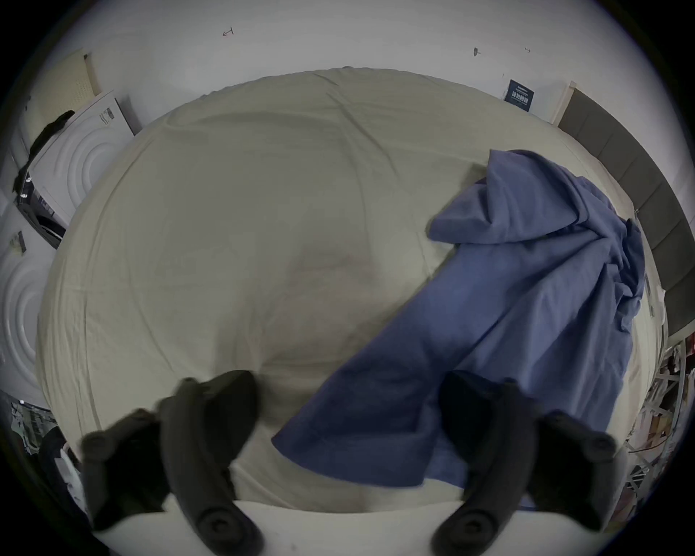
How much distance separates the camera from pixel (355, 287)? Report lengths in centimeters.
11.3cm, roughly.
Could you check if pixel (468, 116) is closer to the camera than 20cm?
nope
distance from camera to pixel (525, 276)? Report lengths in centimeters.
Pixel (525, 276) sits about 11.3cm away.
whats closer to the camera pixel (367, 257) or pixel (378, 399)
Looks like pixel (378, 399).
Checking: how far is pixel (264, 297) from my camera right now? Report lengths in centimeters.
It's roughly 11.0cm from the lens.
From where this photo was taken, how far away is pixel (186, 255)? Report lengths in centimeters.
Depth: 12.2cm.
